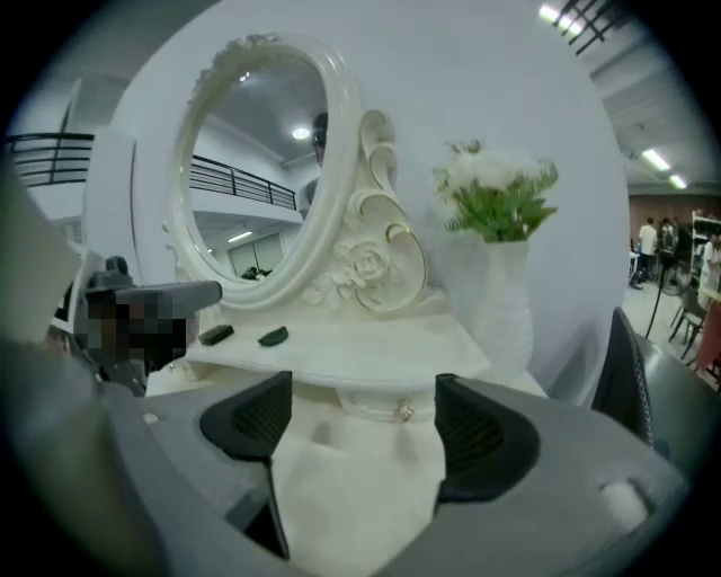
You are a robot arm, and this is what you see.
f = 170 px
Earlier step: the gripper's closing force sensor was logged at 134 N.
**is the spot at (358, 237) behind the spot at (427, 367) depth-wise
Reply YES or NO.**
YES

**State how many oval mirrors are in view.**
One mirror.

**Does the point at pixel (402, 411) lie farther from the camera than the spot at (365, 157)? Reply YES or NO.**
NO

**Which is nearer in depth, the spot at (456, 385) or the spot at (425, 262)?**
The spot at (456, 385)

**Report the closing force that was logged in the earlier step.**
The logged closing force was 134 N.

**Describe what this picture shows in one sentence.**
A gripper with two dark pads is in front of a white vanity table with an ornate oval mirror, two small dark objects on its top and a white vase of flowers beside the mirror, with people in the room in the background.

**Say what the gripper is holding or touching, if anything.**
Nothing; its jaws are open.

